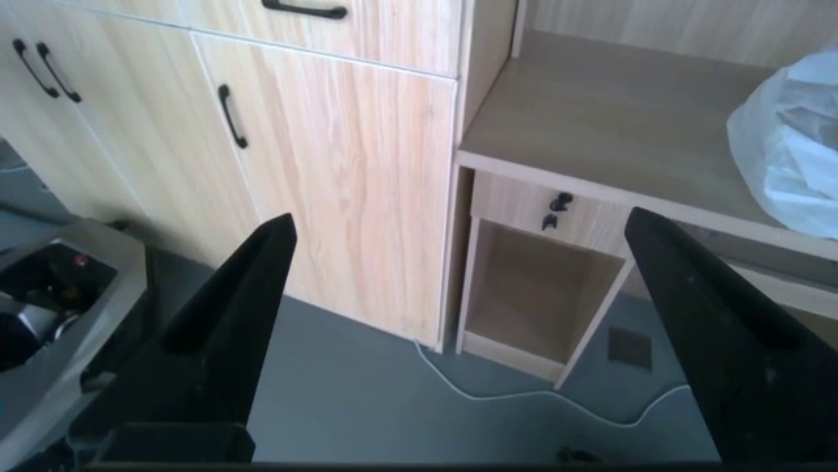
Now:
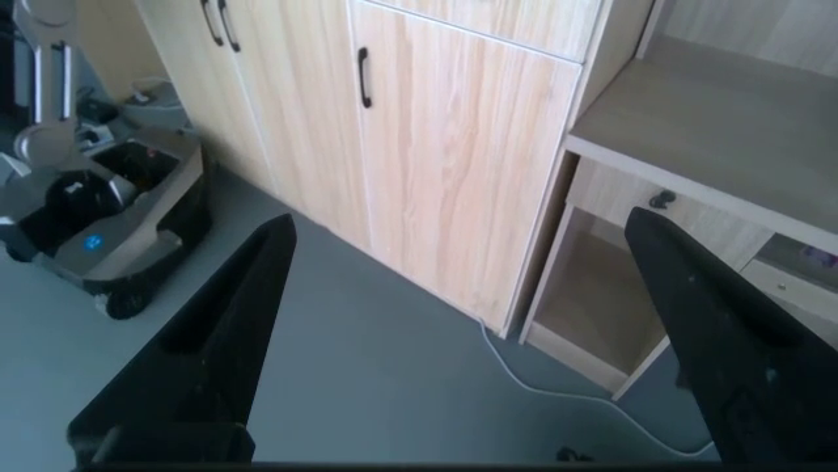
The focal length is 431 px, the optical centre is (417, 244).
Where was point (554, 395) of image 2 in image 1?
[499, 399]
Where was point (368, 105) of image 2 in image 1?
[244, 145]
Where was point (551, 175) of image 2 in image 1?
[450, 192]
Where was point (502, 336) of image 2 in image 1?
[438, 351]
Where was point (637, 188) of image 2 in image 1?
[535, 194]
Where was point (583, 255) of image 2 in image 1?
[501, 252]
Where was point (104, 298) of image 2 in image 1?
out of view
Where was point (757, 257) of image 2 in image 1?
hidden
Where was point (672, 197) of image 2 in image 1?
[569, 198]
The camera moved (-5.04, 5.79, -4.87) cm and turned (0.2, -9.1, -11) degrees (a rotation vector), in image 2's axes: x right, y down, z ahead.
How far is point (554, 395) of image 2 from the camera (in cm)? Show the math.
Match in image 1: (499, 399)
Lens distortion: small
Without the rotation = (499, 399) rotated by (-0.2, 9.1, 11) degrees = (539, 427)
Disparity in y = 427 - 395 = 32 px
Pixels from centre = 427 - 244 = 183 px
Depth = (focal length · move down - pixels from centre · move ahead) / disparity = (431 · 5.79 - 183 · (-4.87)) / 32 = (2495.49 - (-891.21)) / 32 = 3386.7 / 32 = 105.8 cm
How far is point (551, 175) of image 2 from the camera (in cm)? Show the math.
Match in image 1: (450, 192)
Lens distortion: small
Without the rotation = (450, 192) rotated by (-0.2, 9.1, 11) degrees = (529, 206)
Disparity in y = 206 - 175 = 31 px
Pixels from centre = 206 - 244 = -38 px
Depth = (focal length · move down - pixels from centre · move ahead) / disparity = (431 · 5.79 - (-38) · (-4.87)) / 31 = (2495.49 - 185.06) / 31 = 2310.43 / 31 = 74.5 cm
